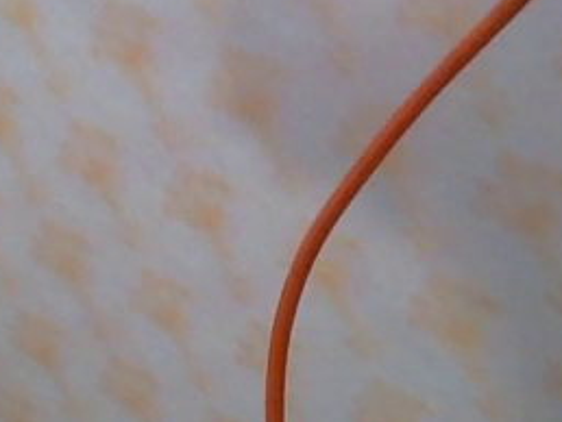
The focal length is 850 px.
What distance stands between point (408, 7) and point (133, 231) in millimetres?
266

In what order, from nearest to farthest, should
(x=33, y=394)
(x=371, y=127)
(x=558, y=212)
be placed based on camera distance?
1. (x=558, y=212)
2. (x=371, y=127)
3. (x=33, y=394)

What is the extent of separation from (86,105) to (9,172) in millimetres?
100

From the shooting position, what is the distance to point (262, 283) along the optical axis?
596mm

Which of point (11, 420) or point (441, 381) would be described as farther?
point (11, 420)

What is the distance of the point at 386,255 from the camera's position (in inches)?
21.55

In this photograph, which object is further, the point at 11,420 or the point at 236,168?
the point at 11,420

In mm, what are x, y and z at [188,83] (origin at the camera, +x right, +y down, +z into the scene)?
(-61, -84, 566)

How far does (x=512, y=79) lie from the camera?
0.47m

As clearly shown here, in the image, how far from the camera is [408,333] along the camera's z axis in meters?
0.56

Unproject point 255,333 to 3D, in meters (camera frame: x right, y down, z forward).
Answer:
(-0.018, 0.089, 0.614)

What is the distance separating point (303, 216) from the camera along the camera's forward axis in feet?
1.85

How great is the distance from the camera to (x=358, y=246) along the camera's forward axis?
554 millimetres

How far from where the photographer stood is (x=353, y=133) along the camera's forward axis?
1.731ft

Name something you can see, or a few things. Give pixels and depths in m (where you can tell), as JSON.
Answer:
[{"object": "orange-red strand", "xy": [314, 251]}, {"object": "patterned wall", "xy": [20, 31], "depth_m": 0.611}]

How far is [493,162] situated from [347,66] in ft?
0.34

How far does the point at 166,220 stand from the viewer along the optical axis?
2.013 feet

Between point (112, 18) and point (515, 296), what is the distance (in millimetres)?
319
